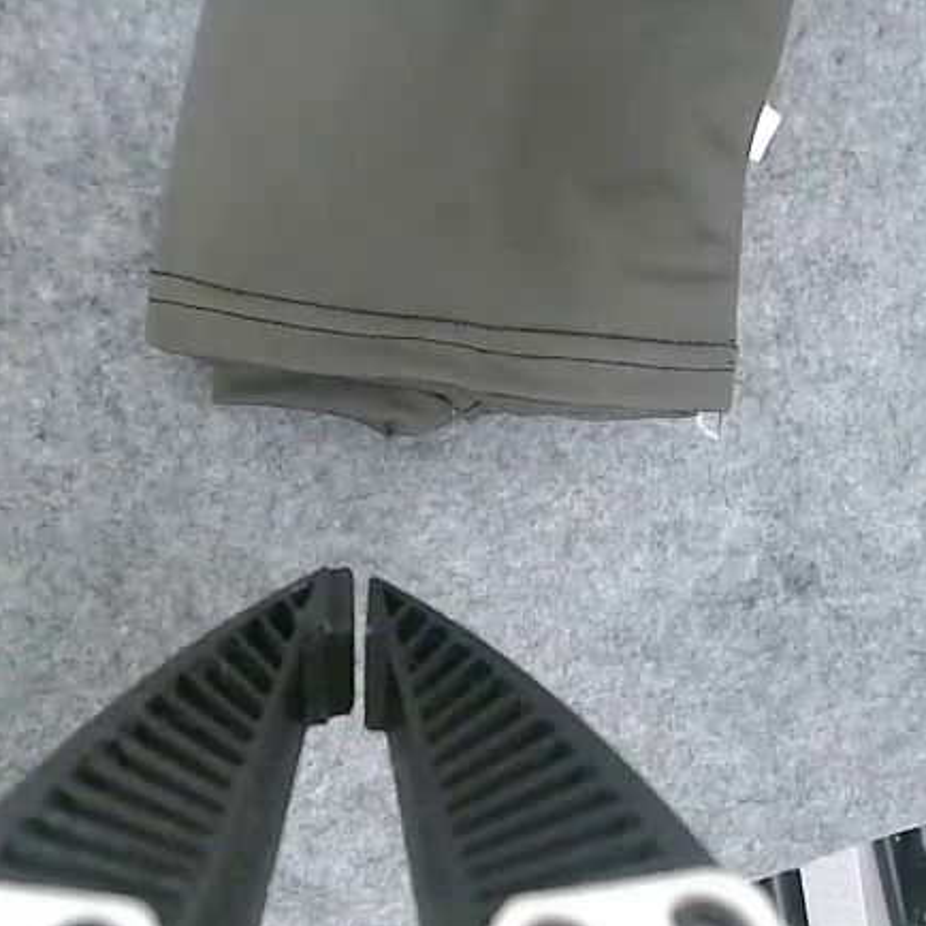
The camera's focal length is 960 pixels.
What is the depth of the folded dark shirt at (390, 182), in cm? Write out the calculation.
Physical size ≈ 14.8 cm
Endpoints: (169, 182), (743, 182)
Size in the image = 743 - 169 = 574 px
Depth = focal length * physical size / size in the image = 960 * 14.8 / 574 = 24.8 cm
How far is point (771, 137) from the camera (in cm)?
26.7
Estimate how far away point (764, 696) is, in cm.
32.0
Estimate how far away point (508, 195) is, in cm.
25.5
